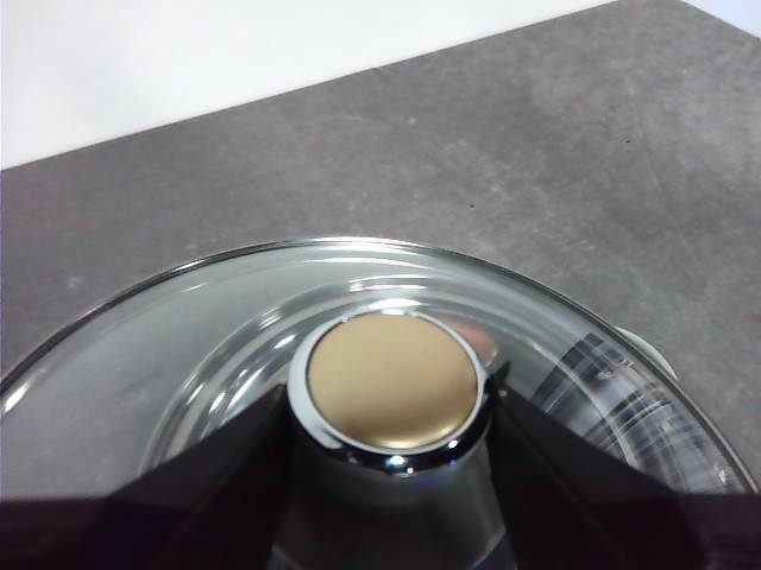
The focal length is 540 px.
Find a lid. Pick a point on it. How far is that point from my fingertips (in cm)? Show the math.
Where the fingertips would meet: at (389, 394), depth ≈ 13.3 cm
Lid: at (149, 373), depth ≈ 18.9 cm
Forward = object depth − fingertip depth = 18.9 − 13.3 = 5.6 cm
Right of the fingertips ≈ -8.4 cm
Down from the fingertips ≈ 0.4 cm
Distance = √(forward² + right² + down²) = √(5.6² + (-8.4)² + 0.4²) = 10.1 cm
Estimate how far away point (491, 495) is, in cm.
12.1
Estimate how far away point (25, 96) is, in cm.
51.9
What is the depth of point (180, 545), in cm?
7.2
